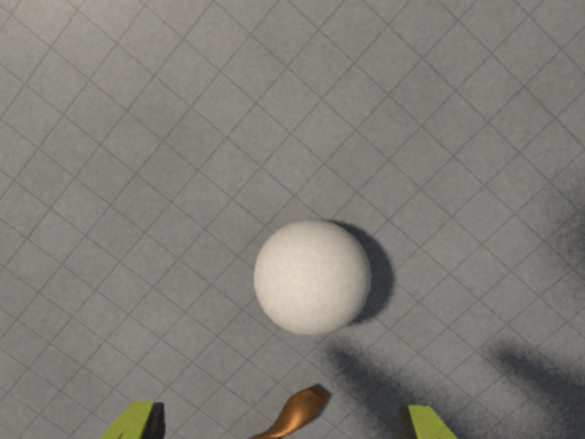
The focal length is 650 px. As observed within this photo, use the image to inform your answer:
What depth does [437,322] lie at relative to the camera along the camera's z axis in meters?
0.247

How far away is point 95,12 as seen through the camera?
21.2cm

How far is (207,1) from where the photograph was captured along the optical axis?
0.210 metres

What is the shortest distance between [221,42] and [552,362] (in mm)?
173

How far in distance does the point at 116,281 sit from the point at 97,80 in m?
0.075

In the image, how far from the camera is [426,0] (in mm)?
209

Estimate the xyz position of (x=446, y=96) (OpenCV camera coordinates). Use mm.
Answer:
(51, -41, 219)

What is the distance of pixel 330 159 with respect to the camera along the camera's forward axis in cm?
22.7

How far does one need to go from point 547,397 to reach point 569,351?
0.072 feet

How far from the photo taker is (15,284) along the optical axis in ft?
0.802

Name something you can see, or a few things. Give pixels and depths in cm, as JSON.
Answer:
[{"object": "ball", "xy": [312, 277], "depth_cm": 20.0}]

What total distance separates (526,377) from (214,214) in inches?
5.43

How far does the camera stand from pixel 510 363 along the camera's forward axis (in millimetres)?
253

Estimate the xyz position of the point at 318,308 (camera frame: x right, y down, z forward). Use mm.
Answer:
(8, 28, 202)

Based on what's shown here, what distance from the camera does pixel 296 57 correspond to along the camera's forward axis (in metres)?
0.215
